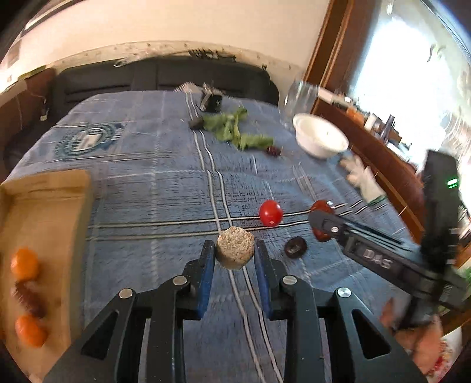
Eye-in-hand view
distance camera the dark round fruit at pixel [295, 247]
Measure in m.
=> Approximately 0.180 m
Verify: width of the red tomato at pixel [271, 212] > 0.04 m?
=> No
